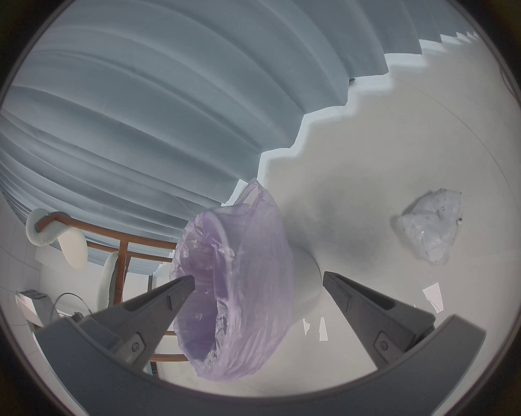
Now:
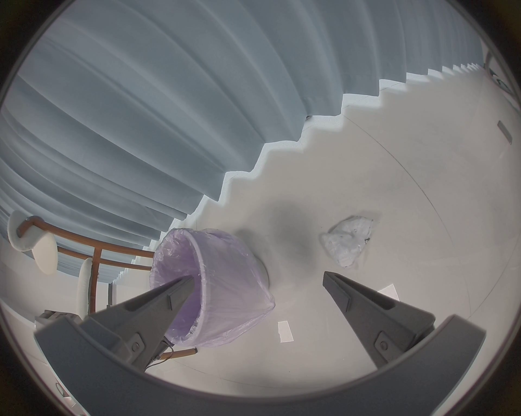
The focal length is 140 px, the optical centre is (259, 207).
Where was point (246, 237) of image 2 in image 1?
[291, 225]
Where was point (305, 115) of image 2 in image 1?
[348, 78]
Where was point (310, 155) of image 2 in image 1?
[363, 119]
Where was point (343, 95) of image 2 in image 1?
[385, 55]
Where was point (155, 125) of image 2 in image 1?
[177, 104]
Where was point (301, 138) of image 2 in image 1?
[347, 102]
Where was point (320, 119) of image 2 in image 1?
[365, 81]
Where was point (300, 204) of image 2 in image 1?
[360, 179]
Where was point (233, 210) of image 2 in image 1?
[273, 194]
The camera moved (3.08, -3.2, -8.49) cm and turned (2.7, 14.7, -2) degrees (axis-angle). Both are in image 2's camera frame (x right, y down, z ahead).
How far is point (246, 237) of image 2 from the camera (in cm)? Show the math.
Same point in image 1: (291, 225)
Lens distortion: small
Corrected for the turn = (291, 225) rotated by (-2.7, -14.7, 2) degrees = (254, 232)
Parallax in x = 254 - 246 = 8 px, too small to triangulate
Depth by eye: about 46.1 cm
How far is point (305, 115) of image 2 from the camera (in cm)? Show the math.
Same point in image 1: (348, 78)
Lens distortion: too large to triangulate
Depth by eye: about 44.7 cm
